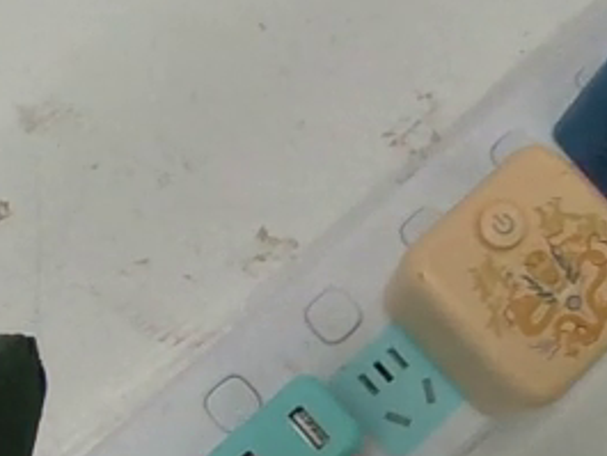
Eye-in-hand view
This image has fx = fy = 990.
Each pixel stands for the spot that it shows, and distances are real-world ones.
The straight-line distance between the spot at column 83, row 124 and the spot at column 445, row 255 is 16.4 cm.
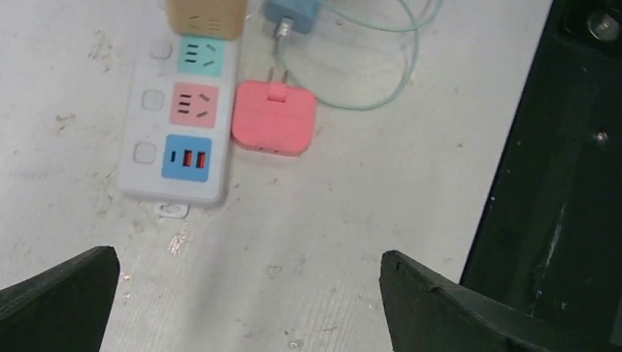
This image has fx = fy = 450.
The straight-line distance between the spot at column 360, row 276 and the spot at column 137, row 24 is 28.2 cm.
